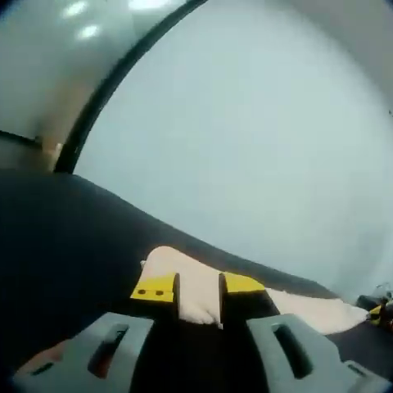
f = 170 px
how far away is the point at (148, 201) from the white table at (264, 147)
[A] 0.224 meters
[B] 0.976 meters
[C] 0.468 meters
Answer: C
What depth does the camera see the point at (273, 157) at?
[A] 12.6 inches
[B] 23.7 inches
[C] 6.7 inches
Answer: B
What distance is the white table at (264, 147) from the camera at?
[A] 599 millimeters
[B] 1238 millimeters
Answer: A
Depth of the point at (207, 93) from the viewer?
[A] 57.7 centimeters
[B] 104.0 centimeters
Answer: A
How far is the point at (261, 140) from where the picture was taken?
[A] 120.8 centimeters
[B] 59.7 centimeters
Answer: B
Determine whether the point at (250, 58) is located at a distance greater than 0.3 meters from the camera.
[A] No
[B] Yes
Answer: B
